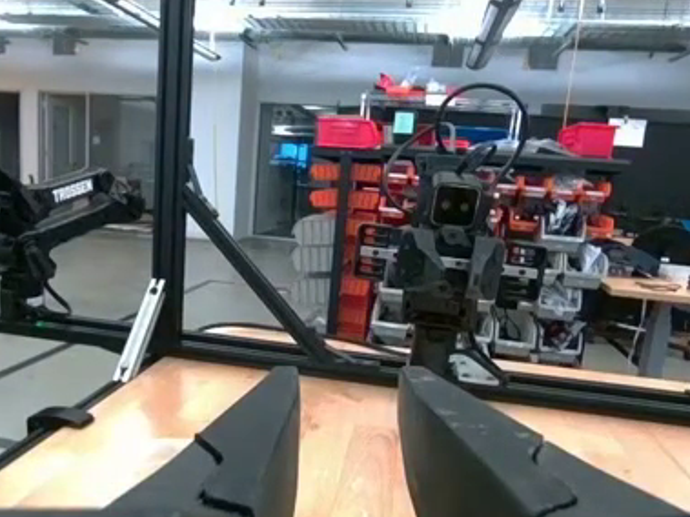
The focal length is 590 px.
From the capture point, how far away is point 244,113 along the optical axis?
524.4 cm

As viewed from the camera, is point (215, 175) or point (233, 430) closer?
point (233, 430)

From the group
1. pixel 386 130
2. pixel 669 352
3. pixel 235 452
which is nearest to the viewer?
pixel 235 452

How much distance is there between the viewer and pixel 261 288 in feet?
2.569

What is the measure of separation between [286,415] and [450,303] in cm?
66.9

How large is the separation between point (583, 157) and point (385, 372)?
1660 mm

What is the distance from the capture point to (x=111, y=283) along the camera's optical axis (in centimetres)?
374.9

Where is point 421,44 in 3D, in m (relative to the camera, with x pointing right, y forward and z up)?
(0.650, 5.312, 1.858)

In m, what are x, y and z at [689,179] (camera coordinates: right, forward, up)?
(2.208, 4.029, 0.503)

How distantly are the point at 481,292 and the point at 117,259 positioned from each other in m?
4.371

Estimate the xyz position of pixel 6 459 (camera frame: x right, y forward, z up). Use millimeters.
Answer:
(-293, 474, -174)

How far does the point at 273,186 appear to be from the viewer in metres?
5.281

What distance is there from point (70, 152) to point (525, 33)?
3.932 metres

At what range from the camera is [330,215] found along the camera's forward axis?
2.886m

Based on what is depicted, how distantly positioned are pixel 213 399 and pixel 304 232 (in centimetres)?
232.4

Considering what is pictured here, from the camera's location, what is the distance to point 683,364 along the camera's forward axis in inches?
143.67

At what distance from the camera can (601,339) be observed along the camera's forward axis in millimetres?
3754

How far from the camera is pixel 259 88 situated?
207.79 inches

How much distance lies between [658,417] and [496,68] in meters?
4.843

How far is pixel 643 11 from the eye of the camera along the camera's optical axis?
4.612 meters

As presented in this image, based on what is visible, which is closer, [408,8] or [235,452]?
[235,452]

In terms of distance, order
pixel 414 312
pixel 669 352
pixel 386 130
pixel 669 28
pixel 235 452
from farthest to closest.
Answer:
1. pixel 669 28
2. pixel 669 352
3. pixel 386 130
4. pixel 414 312
5. pixel 235 452
